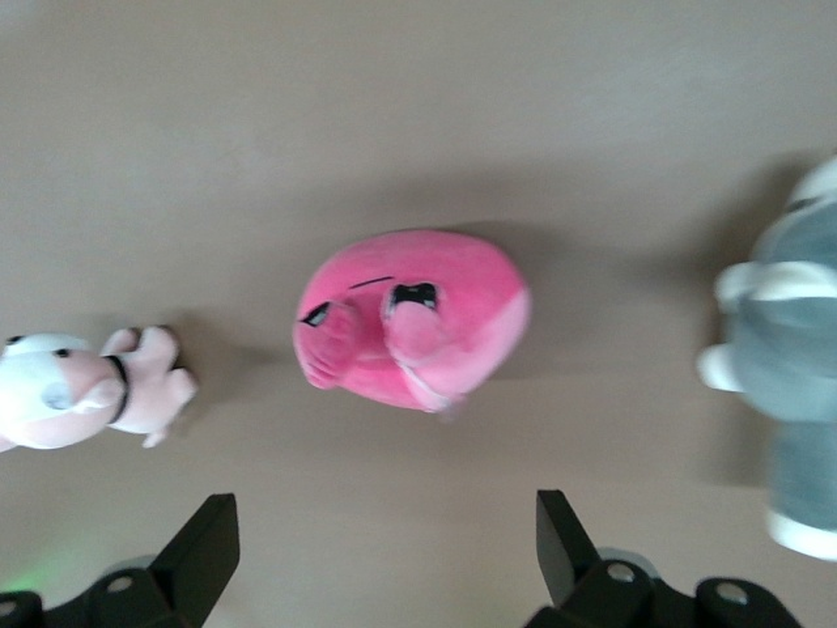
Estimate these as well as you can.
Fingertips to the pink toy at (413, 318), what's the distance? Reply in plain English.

The separation between the fingertips and the pink toy at (413, 318) measures 14.3 centimeters.

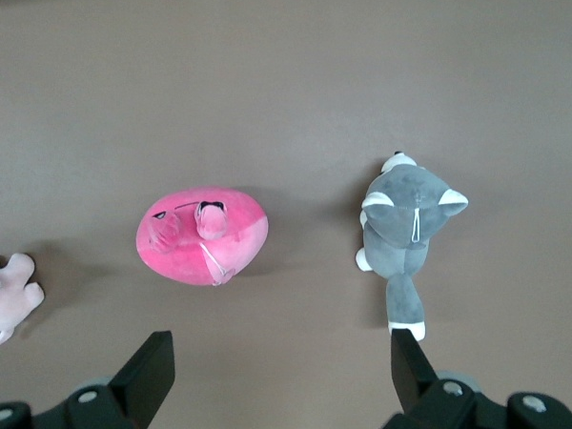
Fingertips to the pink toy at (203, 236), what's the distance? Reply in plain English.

The separation between the fingertips and the pink toy at (203, 236) measures 30.1 centimeters.

